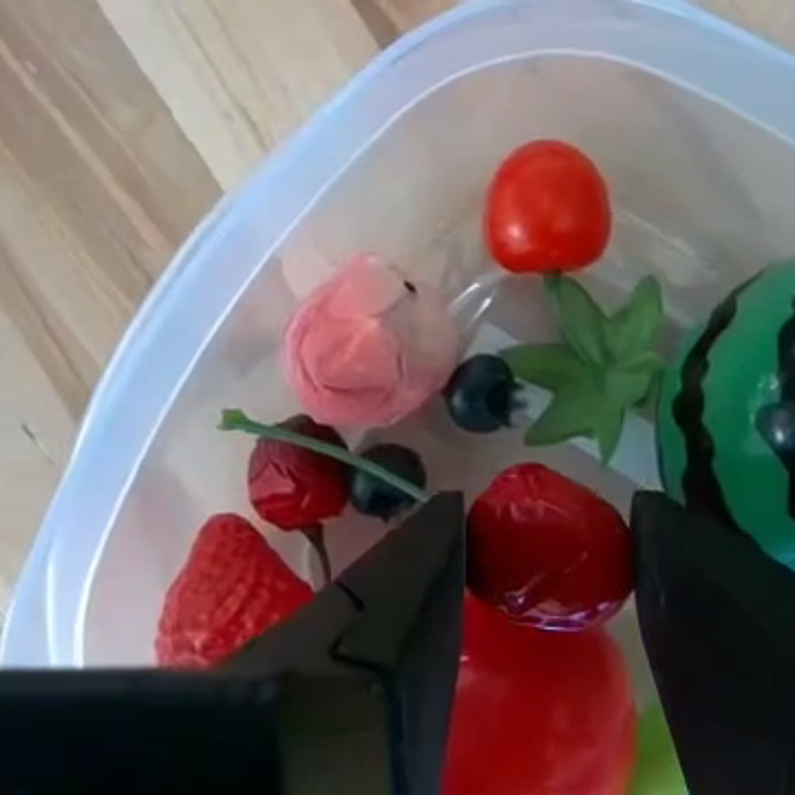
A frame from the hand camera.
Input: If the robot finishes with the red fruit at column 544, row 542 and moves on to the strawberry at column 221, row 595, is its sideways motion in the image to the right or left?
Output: left
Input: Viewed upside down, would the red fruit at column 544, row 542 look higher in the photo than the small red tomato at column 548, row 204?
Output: yes
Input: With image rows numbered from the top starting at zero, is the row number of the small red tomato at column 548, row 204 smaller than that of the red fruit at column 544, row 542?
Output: yes
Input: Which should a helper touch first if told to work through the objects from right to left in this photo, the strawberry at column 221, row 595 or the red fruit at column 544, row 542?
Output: the red fruit
